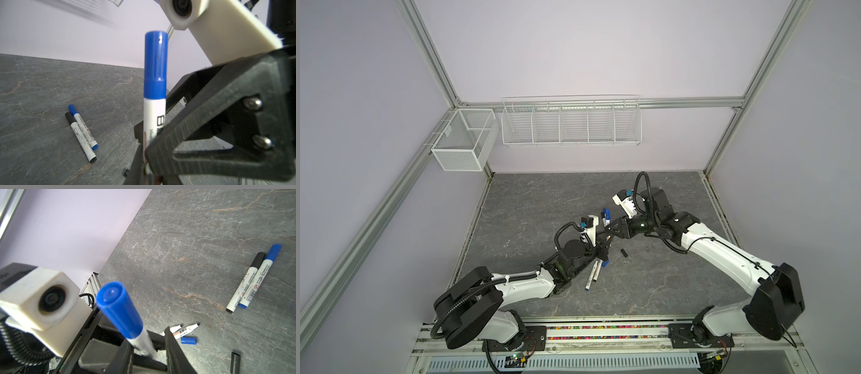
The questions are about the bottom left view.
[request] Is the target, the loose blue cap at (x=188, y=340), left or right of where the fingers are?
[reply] Right.
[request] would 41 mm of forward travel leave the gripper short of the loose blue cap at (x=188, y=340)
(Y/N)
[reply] Y.
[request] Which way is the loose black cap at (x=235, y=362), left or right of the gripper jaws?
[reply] Right.
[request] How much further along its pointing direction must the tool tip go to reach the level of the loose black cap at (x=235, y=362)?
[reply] Approximately 1.7 in.
